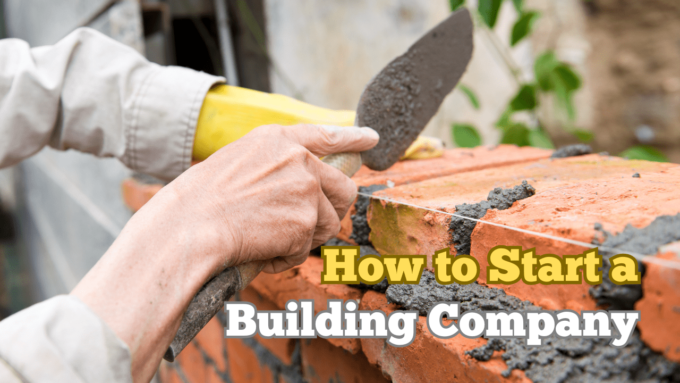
- Please tell me the depth of the yellow glove at 253,114 as seen from the camera. Round it.
- 31 cm.
- From the viewpoint of this shot, is the trowel at 379,111 under 65 cm away? (Y/N)
- Y.
- How much larger is the depth of the point at 207,119 than that of the point at 515,267? Round it.
- 12 cm.
- Guess how far the point at 623,241 is from the lens. Round it.
- 18 cm.
- What depth would a depth sensor at the camera report for the point at 656,324? Round it.
- 16 cm.
